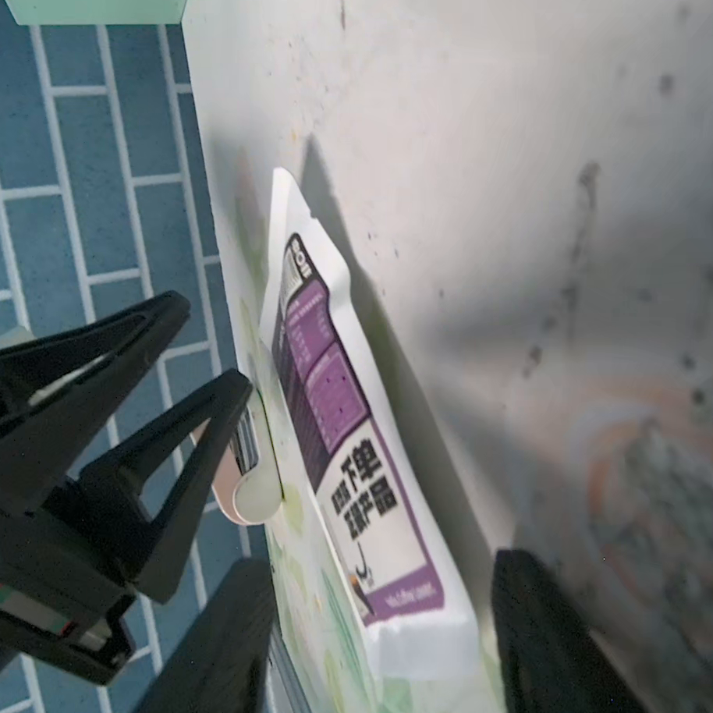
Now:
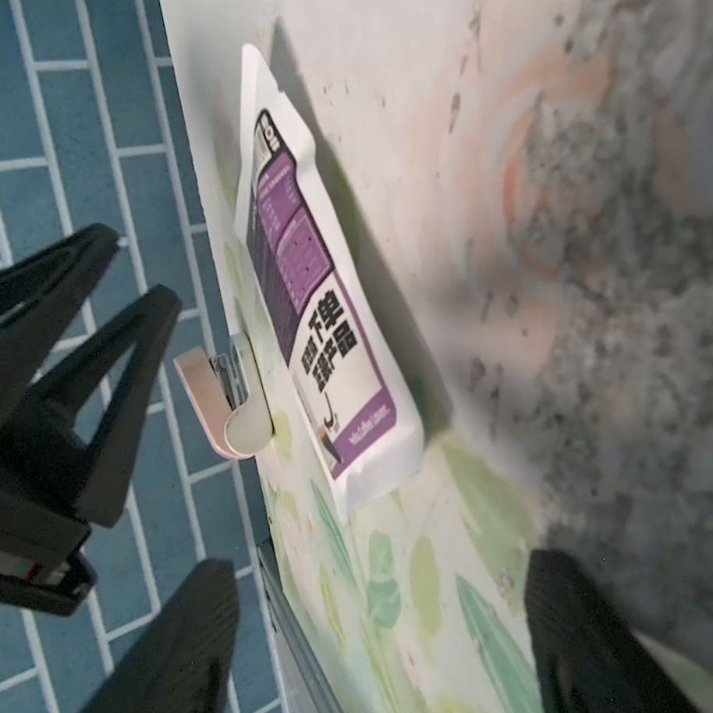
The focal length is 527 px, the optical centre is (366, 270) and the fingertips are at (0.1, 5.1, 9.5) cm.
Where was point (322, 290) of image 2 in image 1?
[357, 437]
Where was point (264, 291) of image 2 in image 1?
[290, 406]
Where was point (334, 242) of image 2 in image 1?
[371, 388]
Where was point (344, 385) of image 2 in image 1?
[381, 544]
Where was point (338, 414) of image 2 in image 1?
[372, 570]
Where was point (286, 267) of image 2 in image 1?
[317, 403]
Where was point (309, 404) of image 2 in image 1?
[338, 543]
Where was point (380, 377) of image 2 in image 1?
[423, 549]
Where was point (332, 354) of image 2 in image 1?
[368, 508]
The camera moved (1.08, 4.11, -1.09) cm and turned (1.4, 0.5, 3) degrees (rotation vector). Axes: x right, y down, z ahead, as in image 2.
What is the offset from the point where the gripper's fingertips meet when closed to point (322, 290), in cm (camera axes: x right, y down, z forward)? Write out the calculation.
Match in image 1: (357, 437)
Lens distortion: small
Without the rotation = (357, 437) rotated by (-1.4, -0.5, -3) degrees = (361, 452)
Parallax in y = 452 - 290 = 162 px
Pixels from centre = 452 - 270 = 182 px
Depth = (focal length * move down - pixels from centre * move ahead) / parallax = (527 * 4.11 - 182 * (-1.09)) / 162 = (2165.97 - (-198.38)) / 162 = 2364.35 / 162 = 14.6 cm
Right of the camera = (x - centre x) * depth / focal length = (322 - 366) * 14.6 / 527 = -1.2 cm
Down from the camera = (y - centre y) * depth / focal length = (290 - 270) * 14.6 / 527 = 0.6 cm
Offset = (right, down, depth) - fingertips = (-1.2, 0.6, 14.6) - (0.1, 5.1, 9.5) = (-1.3, -4.5, 5.1) cm
Between the fingers? no
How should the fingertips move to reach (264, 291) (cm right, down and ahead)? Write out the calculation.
Match in image 1: (290, 406)
Lens distortion: small
Without the rotation = (290, 406) rotated by (-1.4, -0.5, -3) degrees = (292, 424)
Parallax in y = 424 - 291 = 133 px
Pixels from centre = 424 - 270 = 154 px
Depth = (focal length * move down - pixels from centre * move ahead) / parallax = (527 * 4.11 - 154 * (-1.09)) / 133 = (2165.97 - (-167.86)) / 133 = 2333.83 / 133 = 17.5 cm
Right of the camera = (x - centre x) * depth / focal length = (264 - 366) * 17.5 / 527 = -3.4 cm
Down from the camera = (y - centre y) * depth / focal length = (291 - 270) * 17.5 / 527 = 0.7 cm
Offset = (right, down, depth) - fingertips = (-3.4, 0.7, 17.5) - (0.1, 5.1, 9.5) = (-3.5, -4.4, 8.0) cm
Between the fingers? no
